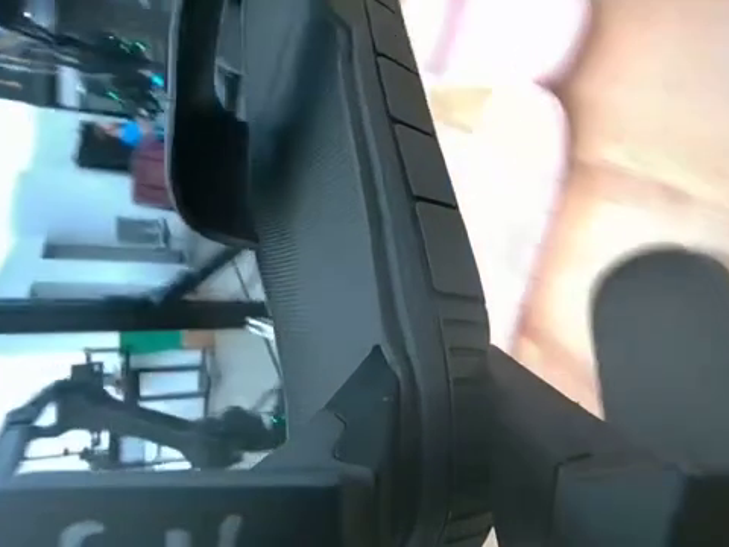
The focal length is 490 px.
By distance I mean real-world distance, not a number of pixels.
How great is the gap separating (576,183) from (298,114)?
0.845 ft

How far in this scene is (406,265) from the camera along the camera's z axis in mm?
100

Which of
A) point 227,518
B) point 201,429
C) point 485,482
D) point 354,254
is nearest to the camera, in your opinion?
point 227,518

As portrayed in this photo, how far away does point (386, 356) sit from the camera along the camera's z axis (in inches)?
3.80

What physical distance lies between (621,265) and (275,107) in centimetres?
22.9

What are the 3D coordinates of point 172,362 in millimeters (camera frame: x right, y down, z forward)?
(-2268, 1054, 5952)

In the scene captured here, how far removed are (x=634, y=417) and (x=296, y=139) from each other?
0.811 ft

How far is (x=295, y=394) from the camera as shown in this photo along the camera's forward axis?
0.169 metres

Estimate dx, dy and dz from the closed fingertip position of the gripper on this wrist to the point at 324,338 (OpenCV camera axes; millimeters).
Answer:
(-28, 0, 37)

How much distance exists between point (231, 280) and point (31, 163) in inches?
214.36

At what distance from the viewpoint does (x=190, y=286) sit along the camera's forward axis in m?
0.684

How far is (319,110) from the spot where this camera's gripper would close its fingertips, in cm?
7.9

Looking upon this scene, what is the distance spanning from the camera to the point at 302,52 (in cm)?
14.8

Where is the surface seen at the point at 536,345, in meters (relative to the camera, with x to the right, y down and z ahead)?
(0.134, 0.056, 0.375)

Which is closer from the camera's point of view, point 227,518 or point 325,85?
point 227,518

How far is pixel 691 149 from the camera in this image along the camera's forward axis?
0.894 feet

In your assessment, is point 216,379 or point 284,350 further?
point 216,379

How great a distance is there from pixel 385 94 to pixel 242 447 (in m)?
0.816

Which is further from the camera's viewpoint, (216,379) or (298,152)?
(216,379)

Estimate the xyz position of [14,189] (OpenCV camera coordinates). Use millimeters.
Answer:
(-3485, -842, 5073)

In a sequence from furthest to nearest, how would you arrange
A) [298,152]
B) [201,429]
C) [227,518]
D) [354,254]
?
1. [201,429]
2. [298,152]
3. [354,254]
4. [227,518]

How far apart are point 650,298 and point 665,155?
0.089 meters

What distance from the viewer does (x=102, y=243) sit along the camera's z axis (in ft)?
18.681

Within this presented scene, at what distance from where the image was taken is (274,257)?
7.16 inches

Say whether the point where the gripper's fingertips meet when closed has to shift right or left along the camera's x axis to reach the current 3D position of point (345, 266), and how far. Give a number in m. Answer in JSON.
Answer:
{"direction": "left", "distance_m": 0.021}

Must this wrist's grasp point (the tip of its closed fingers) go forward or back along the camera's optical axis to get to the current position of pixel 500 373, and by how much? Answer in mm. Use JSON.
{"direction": "back", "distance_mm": 20}

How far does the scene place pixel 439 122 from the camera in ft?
1.657
